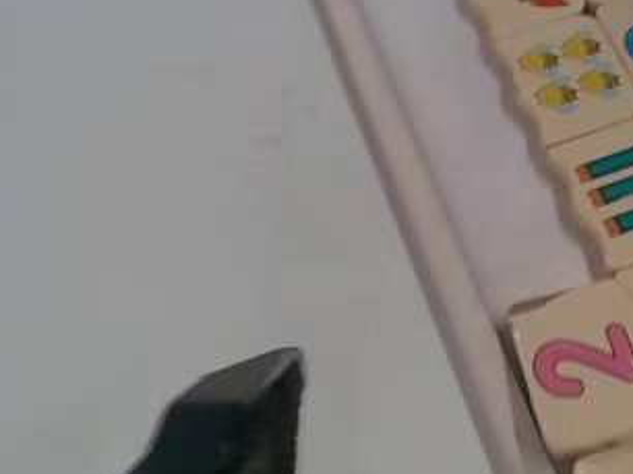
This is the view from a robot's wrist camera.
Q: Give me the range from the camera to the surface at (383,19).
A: 9.0 in
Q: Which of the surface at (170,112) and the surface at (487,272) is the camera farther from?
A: the surface at (170,112)
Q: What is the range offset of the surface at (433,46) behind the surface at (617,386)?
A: 2.2 in
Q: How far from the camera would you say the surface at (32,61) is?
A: 9.7 in
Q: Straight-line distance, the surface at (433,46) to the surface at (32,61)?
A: 4.5 in
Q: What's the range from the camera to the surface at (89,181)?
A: 8.7 in
